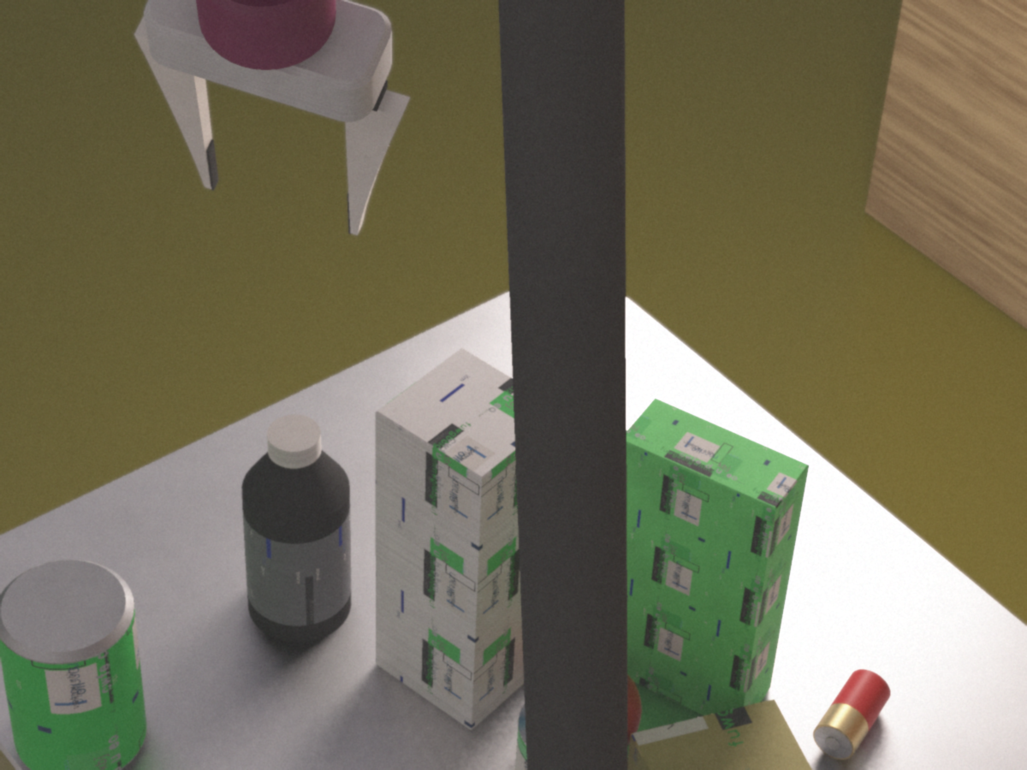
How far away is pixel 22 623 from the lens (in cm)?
124.0

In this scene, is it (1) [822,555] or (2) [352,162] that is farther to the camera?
(1) [822,555]

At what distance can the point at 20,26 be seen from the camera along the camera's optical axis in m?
3.159

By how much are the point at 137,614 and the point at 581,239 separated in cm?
67.4

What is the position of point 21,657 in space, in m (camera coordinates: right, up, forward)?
(-0.258, -0.143, 1.230)

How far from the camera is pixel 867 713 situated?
4.366ft

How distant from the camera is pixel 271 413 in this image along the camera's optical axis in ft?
5.002

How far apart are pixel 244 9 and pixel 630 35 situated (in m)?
2.304

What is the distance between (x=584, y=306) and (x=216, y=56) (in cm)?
25.4

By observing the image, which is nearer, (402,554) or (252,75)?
(252,75)

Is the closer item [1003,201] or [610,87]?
[610,87]

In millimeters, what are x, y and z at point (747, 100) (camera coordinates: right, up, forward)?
(310, 376, 3100)

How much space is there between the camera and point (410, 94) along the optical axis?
3080mm

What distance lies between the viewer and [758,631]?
1.291 metres

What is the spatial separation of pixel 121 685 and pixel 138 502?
0.718 feet

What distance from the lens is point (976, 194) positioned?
9.027 ft

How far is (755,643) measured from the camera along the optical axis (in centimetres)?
129.4
